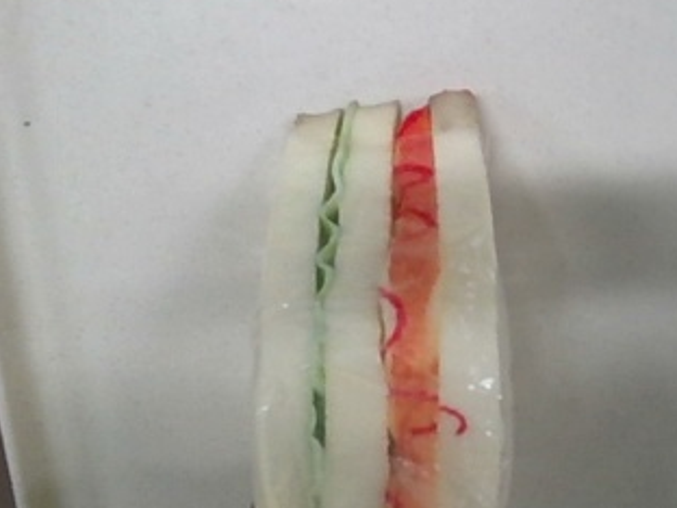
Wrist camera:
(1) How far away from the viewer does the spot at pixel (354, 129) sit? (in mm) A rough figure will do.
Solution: 212 mm
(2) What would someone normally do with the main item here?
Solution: Eat it
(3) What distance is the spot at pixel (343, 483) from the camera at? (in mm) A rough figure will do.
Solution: 148 mm
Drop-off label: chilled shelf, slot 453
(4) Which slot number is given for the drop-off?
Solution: Slot 453
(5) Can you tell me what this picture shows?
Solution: A layered sandwich in clear wrapping, with green and orange-red fillings between pale bread, lies on a whitish surface.
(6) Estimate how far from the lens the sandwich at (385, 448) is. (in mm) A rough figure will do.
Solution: 152 mm
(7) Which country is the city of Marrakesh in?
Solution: Morocco
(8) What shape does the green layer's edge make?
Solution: Wavy, like a ripple
